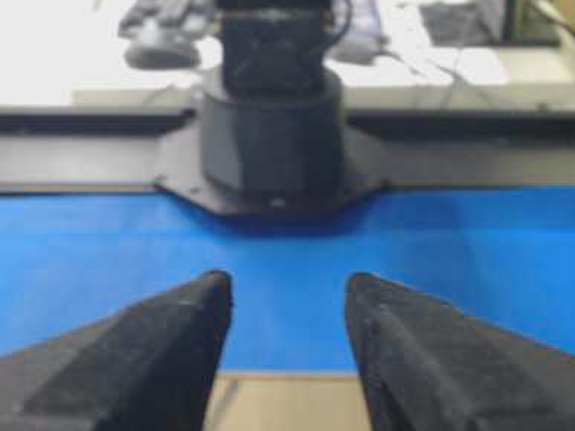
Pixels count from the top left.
Input: Distance of point (464, 293) from camera < 1000mm?
Output: Yes.
Input: Give me the depth of point (48, 315). Roughly is fine.
Output: Roughly 534mm.
Input: Of the two, point (406, 250) and point (320, 364), which is closest to the camera?
Output: Point (320, 364) is closer.
Input: distance from camera to point (18, 247)? Roughly is fine.
Output: Its depth is about 598mm.
Input: Give me the range from the camera to point (425, 214). Roughly is fine.
Output: That's 646mm.
Input: distance from camera to point (485, 189)? Roughly is fine.
Output: Looks like 682mm.
